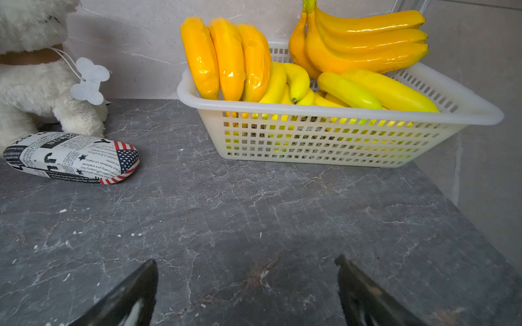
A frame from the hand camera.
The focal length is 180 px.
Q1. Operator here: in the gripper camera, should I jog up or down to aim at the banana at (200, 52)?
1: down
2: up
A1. 2

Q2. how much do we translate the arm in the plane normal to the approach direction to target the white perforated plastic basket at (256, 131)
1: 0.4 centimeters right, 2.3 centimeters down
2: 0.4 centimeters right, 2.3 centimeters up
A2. 2

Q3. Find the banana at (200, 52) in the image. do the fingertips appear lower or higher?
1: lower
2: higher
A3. 1

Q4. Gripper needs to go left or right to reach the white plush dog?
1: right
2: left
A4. 2

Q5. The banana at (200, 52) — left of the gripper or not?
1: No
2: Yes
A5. 2

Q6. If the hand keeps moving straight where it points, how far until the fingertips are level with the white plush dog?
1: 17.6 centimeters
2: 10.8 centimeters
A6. 1

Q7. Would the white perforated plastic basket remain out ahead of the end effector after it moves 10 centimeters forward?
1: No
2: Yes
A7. 2

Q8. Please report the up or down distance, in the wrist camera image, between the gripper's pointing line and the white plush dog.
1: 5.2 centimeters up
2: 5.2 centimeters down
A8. 1

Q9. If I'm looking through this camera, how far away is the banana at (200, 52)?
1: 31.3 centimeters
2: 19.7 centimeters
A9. 2

